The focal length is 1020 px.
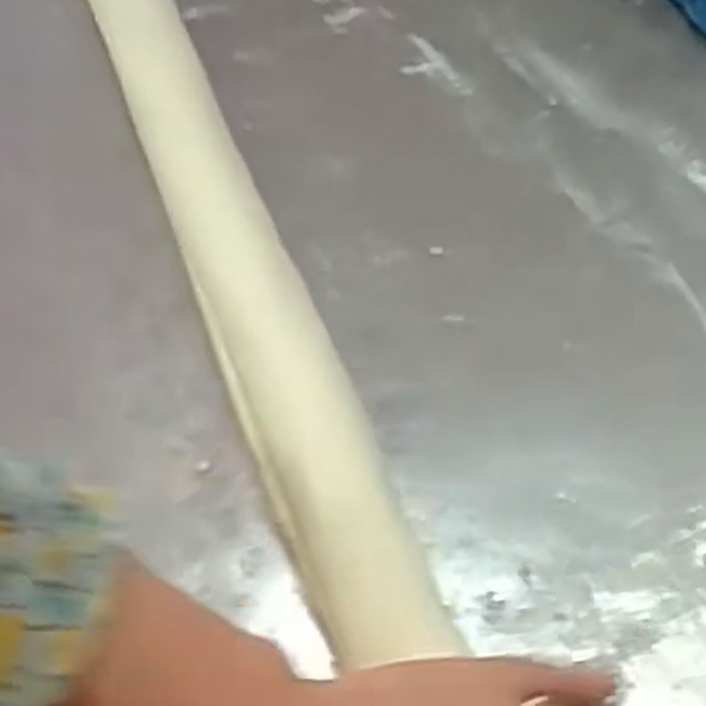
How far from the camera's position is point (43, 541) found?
1.054ft

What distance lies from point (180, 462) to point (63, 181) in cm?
22.0

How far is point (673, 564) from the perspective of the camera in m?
0.434

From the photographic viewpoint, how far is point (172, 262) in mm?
569

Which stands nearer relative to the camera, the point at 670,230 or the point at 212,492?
the point at 212,492

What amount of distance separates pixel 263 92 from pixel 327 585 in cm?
34.9

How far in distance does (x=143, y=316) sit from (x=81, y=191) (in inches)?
4.24

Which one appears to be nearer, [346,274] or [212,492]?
[212,492]

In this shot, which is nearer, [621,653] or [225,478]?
[621,653]

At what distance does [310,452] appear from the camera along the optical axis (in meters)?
0.433

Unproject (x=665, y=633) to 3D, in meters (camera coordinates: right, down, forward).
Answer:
(0.133, 0.120, 0.413)

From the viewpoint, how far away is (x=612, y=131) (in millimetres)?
614

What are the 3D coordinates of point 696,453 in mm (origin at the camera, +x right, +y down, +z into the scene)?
(164, 48, 468)

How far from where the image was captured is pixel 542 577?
0.436 metres

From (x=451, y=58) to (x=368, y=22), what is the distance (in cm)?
6.4

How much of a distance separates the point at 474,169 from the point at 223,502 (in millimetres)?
251

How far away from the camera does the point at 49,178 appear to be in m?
0.630

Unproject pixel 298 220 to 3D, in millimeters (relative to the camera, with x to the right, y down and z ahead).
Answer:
(-27, -71, 574)

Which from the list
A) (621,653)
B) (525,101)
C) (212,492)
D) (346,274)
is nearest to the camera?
(621,653)

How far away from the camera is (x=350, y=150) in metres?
0.612

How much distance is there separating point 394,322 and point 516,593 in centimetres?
16.0

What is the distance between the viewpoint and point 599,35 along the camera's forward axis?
0.674 metres

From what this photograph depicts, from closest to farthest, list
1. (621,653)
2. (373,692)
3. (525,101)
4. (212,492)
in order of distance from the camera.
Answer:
1. (373,692)
2. (621,653)
3. (212,492)
4. (525,101)
